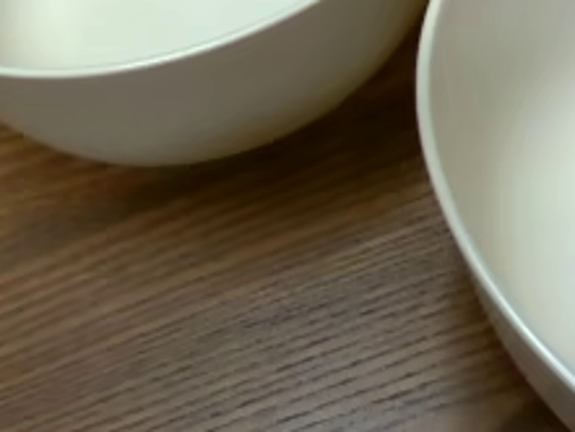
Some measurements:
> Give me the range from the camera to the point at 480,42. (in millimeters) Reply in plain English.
Measured from the camera, the point at 480,42 is 183 mm away.
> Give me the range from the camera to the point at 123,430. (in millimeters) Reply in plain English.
Measured from the camera, the point at 123,430 is 197 mm away.
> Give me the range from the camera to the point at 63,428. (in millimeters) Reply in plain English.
Measured from the camera, the point at 63,428 is 200 mm away.
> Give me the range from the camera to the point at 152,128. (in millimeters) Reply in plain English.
Measured from the camera, the point at 152,128 is 190 mm away.
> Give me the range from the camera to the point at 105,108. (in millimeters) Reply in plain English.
Measured from the camera, the point at 105,108 is 181 mm away.
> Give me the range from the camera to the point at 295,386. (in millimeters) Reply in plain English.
Measured from the camera, the point at 295,386 is 197 mm away.
